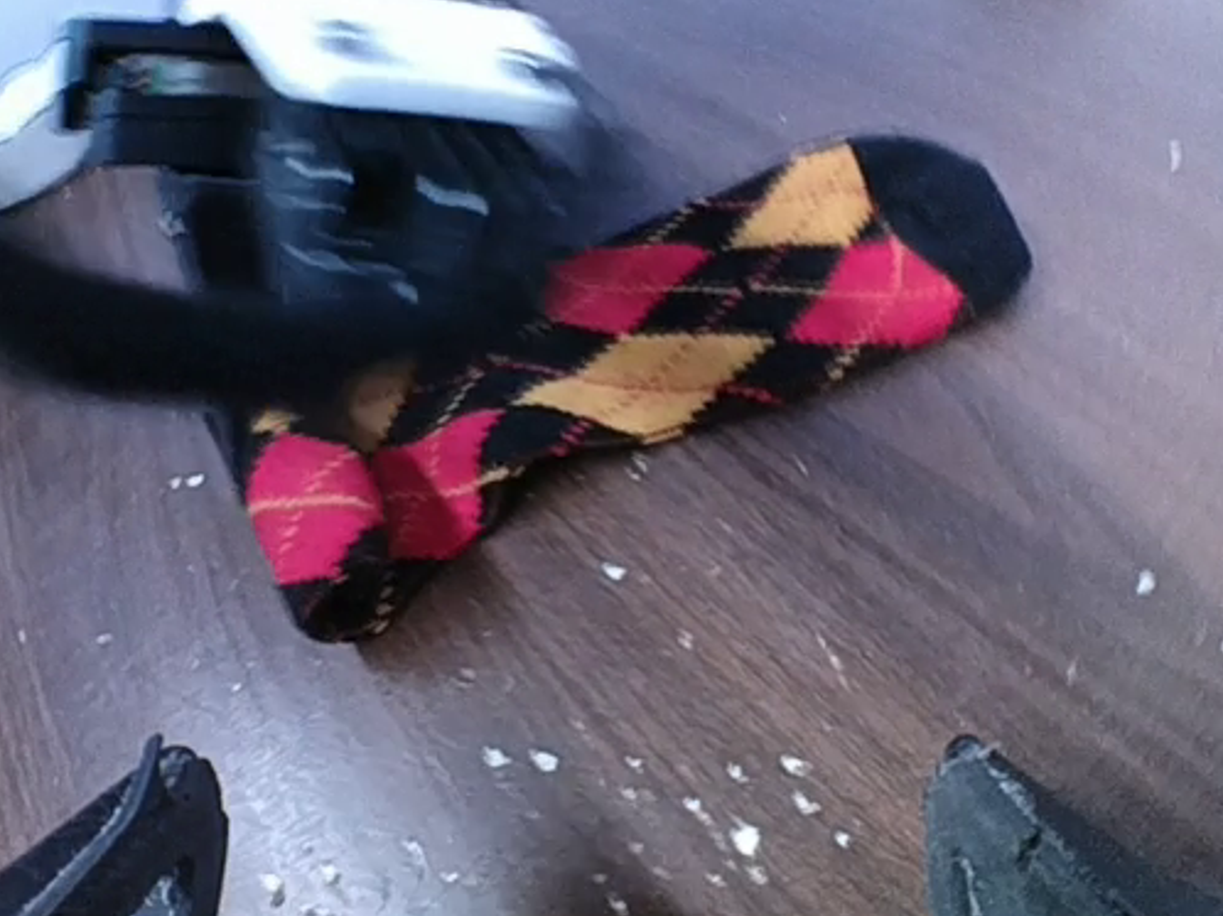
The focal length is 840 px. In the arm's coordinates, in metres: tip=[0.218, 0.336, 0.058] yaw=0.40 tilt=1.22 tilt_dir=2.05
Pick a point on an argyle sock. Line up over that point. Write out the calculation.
Argyle sock: at (693, 352)
Where the gripper would land: (638, 869)
Error right in the image ≈ 0.022 m
Error up in the image ≈ 0.110 m
Image right, in the arm's axes = (cos(yaw), sin(yaw)) = (cos(0.40), sin(0.40)) = (0.921, 0.389)
Image up, in the arm's axes = (-sin(yaw), cos(yaw)) = (-0.389, 0.921)
Move = error right × image right + error up × image up = 0.022 × (0.921, 0.389) + 0.110 × (-0.389, 0.921) = (-0.023, 0.110) m
New position = tip + move = (0.218, 0.336) + (-0.023, 0.110) = (0.195, 0.446) m
Length of the move = √((-0.023)² + 0.110²) = 0.112 m
Lined up already (within 0.02 m)? 0.112 ≥ 0.02, so no
